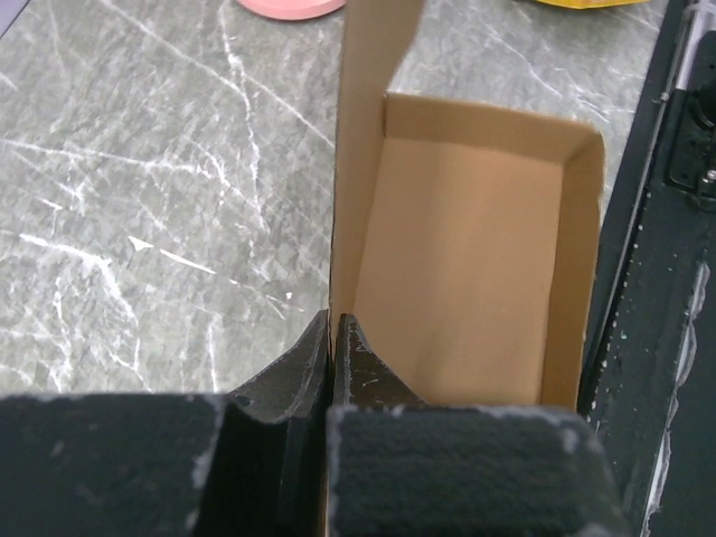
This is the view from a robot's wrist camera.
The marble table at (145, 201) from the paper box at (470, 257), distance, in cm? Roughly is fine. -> around 33 cm
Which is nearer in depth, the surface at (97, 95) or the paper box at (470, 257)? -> the paper box at (470, 257)
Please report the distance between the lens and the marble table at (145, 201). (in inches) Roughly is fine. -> around 18 in
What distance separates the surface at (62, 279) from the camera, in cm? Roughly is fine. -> around 43 cm
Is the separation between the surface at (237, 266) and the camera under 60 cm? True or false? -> true
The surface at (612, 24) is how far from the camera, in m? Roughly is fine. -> around 0.49 m
